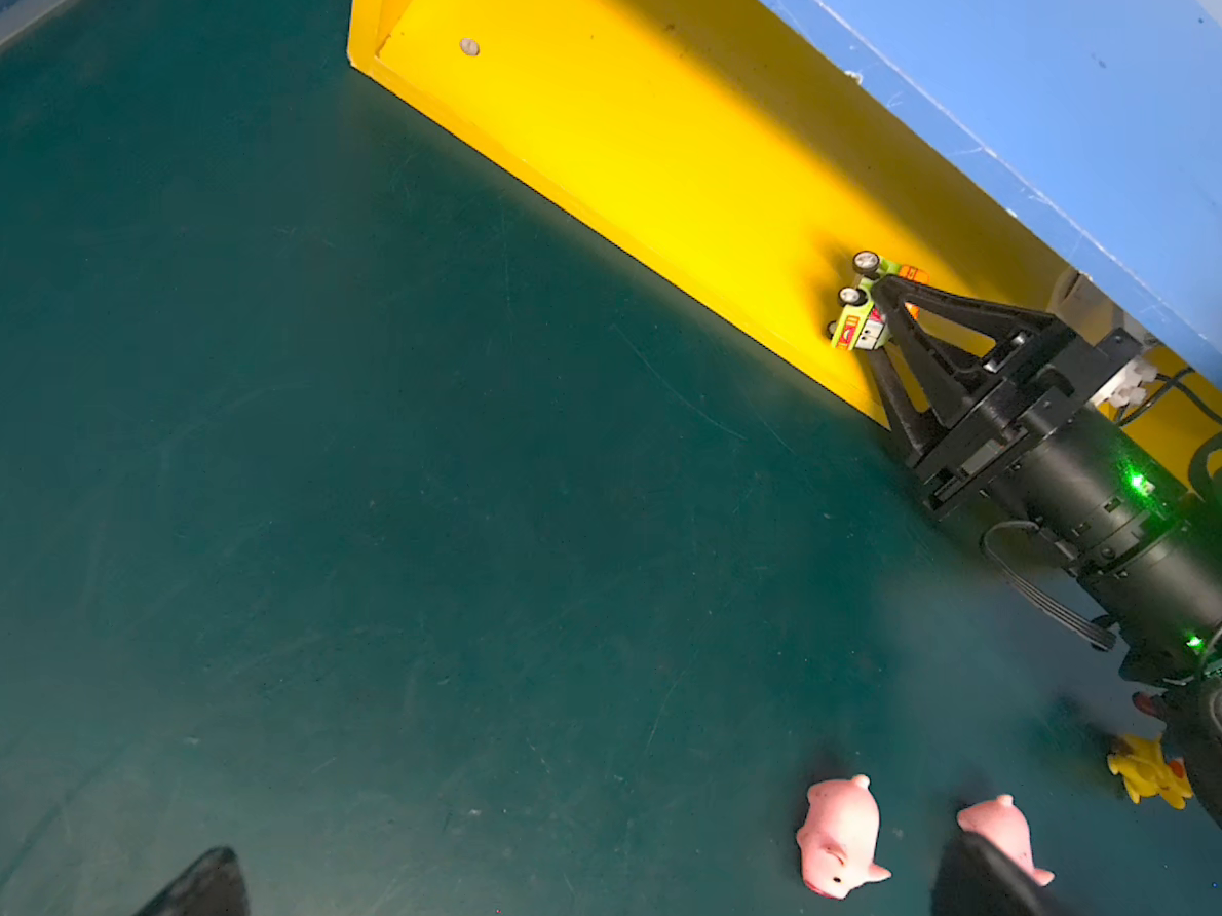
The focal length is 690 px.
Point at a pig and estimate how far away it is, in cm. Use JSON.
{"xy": [842, 822], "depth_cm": 29.7}
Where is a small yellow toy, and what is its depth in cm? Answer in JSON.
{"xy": [1150, 775], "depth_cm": 38.4}
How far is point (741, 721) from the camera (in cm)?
31.2
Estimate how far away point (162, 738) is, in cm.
22.7
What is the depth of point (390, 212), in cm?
29.9
